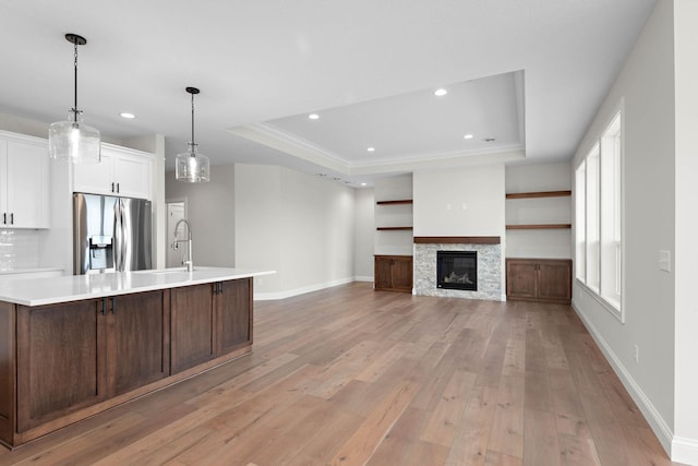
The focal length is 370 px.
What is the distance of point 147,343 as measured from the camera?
9.42 feet

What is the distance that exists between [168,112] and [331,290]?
5.14 metres

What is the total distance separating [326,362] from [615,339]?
8.68ft

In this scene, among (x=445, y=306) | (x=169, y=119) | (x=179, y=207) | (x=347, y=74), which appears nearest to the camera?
(x=347, y=74)

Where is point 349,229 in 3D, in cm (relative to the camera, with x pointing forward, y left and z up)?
(998, -1, 9)

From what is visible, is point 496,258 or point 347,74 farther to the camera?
point 496,258

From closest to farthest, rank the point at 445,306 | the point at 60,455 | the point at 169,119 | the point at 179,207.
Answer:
the point at 60,455 → the point at 169,119 → the point at 445,306 → the point at 179,207

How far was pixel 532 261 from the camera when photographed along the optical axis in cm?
685

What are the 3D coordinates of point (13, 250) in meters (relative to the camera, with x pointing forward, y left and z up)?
(4.31, 3.95, -0.21)

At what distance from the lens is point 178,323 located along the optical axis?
10.3 ft

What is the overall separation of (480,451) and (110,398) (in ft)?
8.22

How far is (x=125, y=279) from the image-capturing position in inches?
119

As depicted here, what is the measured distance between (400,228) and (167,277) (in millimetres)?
5829

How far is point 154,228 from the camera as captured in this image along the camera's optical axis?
5.07 m

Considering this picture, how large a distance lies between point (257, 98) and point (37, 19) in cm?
180

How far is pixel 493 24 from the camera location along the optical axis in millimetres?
2471

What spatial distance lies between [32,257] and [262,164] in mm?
3727

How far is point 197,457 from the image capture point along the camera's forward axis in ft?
6.64

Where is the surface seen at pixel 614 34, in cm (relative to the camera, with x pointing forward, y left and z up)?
(256, -186, 139)

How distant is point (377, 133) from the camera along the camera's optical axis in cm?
586

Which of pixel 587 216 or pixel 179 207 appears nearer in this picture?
pixel 587 216

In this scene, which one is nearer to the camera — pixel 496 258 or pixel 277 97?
pixel 277 97

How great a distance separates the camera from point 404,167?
7.64m
